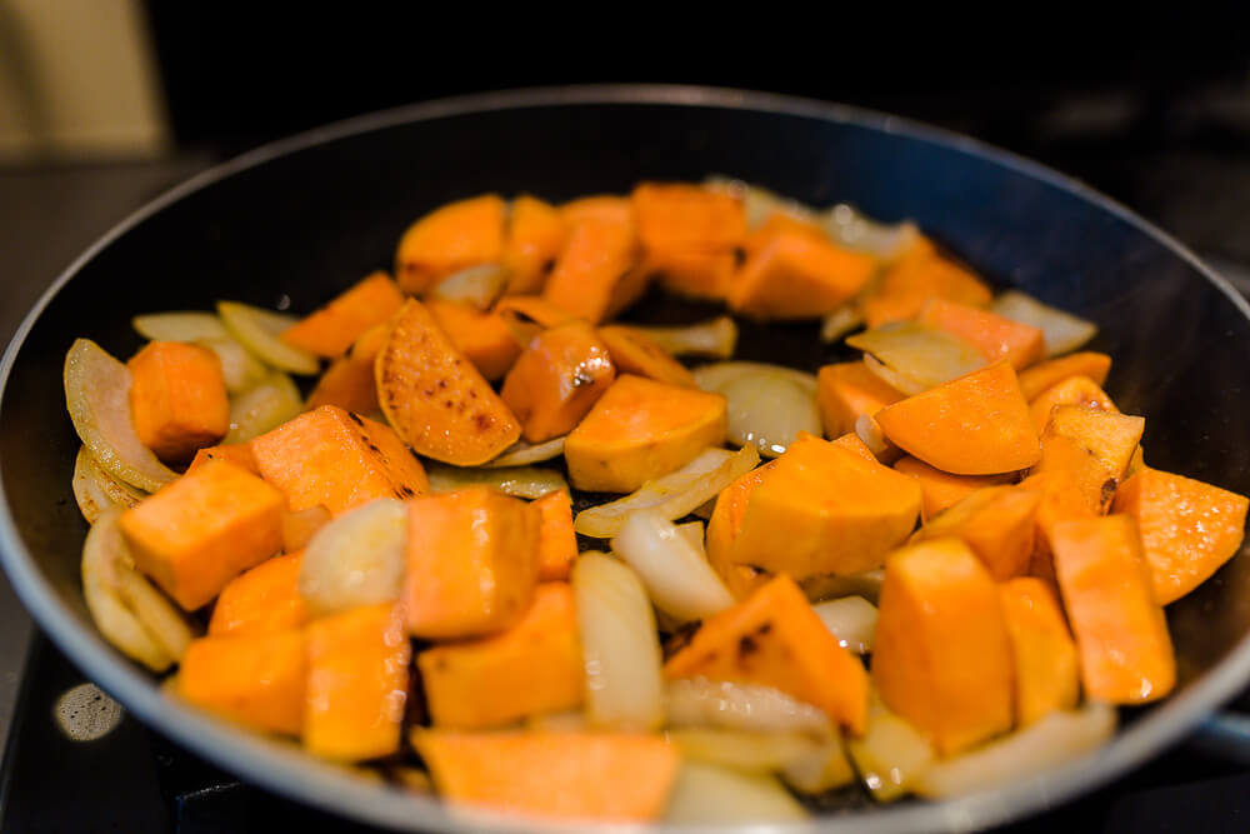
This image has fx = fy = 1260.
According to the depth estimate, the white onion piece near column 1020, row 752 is 20.5cm from the camera.
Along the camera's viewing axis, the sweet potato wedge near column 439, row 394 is 27.6cm out.
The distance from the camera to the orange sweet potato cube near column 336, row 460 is 25.0cm.
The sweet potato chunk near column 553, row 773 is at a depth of 19.5cm.
